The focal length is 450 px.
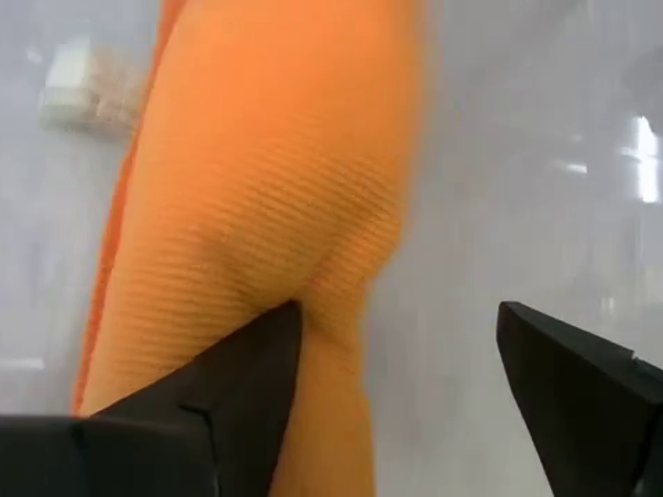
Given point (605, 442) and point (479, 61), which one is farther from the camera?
point (479, 61)

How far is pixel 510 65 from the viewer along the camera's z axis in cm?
16.9

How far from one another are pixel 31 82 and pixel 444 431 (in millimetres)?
157

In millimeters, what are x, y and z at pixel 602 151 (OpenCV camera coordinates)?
(109, -39, 173)

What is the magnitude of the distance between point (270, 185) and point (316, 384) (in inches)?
1.78

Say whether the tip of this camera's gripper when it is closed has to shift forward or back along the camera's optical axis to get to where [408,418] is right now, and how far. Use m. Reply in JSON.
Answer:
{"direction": "forward", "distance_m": 0.027}

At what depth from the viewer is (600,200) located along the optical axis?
0.17m

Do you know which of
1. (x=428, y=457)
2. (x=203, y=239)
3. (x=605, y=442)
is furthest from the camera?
(x=428, y=457)

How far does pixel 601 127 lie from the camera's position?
0.17m

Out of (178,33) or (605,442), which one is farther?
(178,33)

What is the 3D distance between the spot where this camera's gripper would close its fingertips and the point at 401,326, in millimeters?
33

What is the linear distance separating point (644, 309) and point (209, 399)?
0.17m

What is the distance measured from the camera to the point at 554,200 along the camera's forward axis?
0.16 metres

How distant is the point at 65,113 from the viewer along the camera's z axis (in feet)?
0.42

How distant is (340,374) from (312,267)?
2.7cm

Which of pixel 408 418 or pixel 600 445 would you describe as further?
pixel 408 418

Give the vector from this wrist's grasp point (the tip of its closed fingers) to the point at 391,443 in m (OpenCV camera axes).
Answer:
(0.001, 0.039, 0.025)

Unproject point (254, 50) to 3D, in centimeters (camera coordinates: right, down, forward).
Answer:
(-1.6, -4.1, 9.3)

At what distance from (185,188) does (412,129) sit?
0.05 meters

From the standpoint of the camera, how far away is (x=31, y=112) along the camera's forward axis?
126 mm

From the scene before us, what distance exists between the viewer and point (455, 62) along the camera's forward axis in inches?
6.42

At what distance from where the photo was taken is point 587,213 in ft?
0.55

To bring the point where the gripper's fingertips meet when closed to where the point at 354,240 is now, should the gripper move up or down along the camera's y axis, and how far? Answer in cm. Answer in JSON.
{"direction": "up", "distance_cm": 2.2}

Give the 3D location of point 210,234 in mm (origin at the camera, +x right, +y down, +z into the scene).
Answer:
(-23, -3, 86)

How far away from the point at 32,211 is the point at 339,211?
85mm

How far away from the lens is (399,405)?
136 mm

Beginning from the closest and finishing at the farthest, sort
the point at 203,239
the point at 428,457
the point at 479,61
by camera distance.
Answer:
1. the point at 203,239
2. the point at 428,457
3. the point at 479,61
